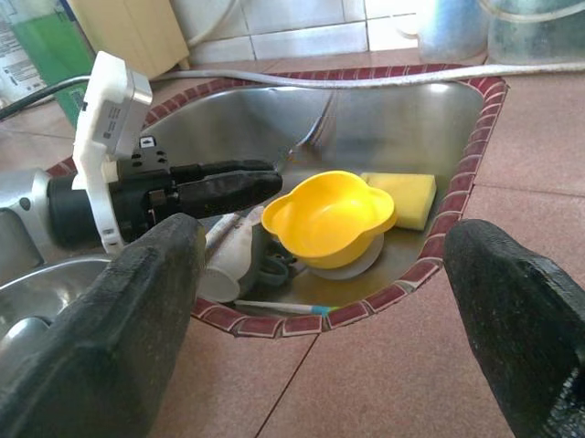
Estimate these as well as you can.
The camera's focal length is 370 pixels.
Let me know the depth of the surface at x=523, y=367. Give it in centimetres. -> 6.8 cm
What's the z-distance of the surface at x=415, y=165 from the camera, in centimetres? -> 44.0 cm
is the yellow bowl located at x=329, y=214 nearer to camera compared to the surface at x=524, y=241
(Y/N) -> N
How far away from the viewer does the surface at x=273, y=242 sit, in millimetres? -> 417 mm
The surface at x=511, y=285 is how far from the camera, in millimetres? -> 70 mm
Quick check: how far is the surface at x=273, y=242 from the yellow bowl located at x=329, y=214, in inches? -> 2.8 in
